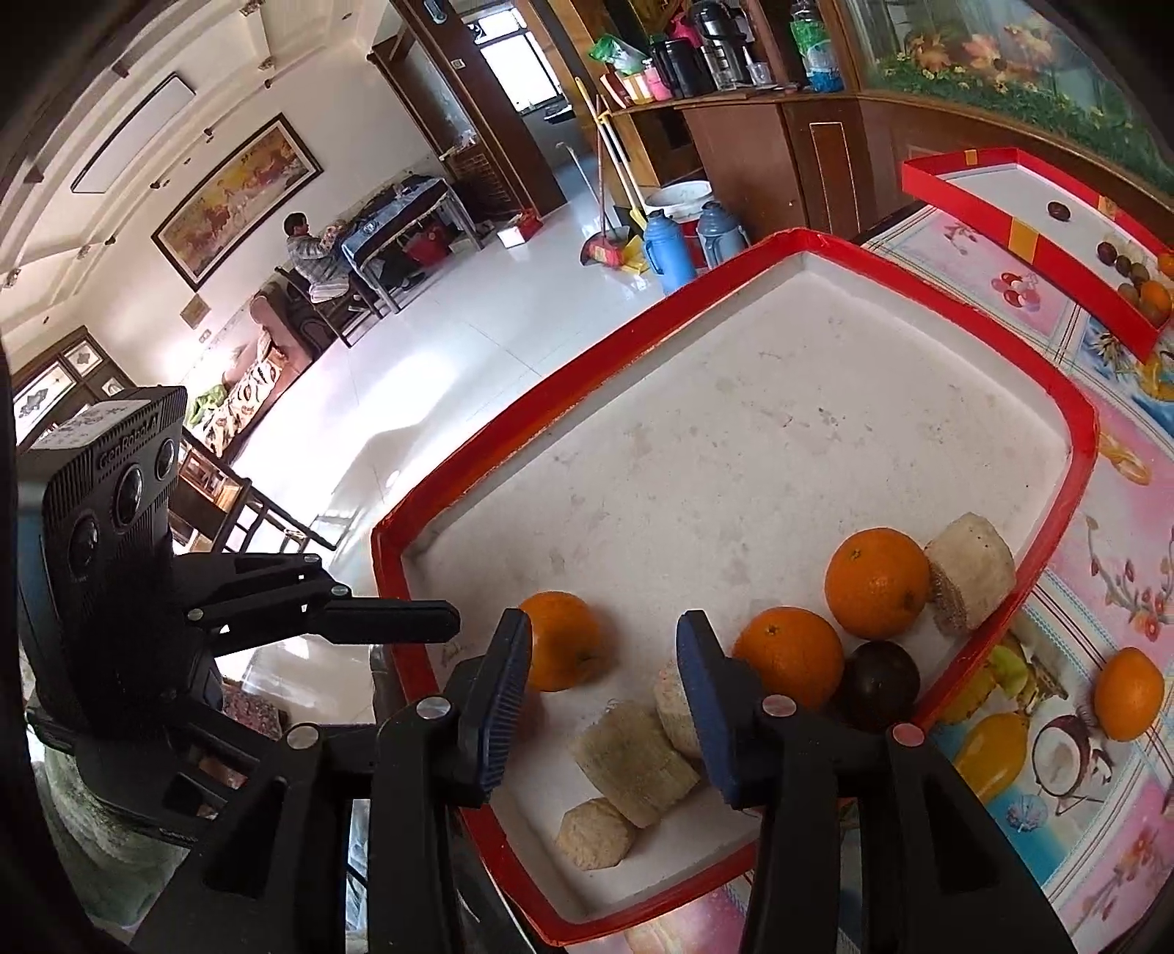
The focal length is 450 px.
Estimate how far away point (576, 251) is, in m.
2.301
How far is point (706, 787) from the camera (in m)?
0.125
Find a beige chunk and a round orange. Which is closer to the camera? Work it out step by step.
Beige chunk: pixel (625, 753), depth ≈ 12.0 cm
Round orange: pixel (564, 627), depth ≈ 14.9 cm
Depths: 12.0 < 14.9
Closer: beige chunk
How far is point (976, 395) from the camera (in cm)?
15.3
